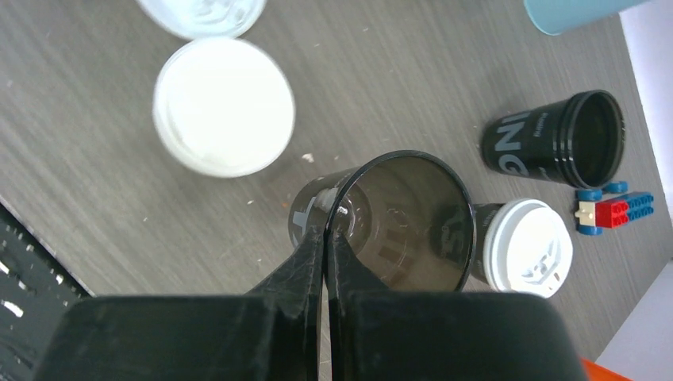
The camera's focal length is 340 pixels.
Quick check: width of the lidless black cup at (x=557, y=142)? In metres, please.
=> roughly 0.075 metres
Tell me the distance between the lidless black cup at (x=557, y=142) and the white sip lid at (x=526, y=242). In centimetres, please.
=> roughly 9.4 centimetres
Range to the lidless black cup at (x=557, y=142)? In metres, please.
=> roughly 0.295 metres
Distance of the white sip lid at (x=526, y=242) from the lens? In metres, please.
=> roughly 0.277 metres
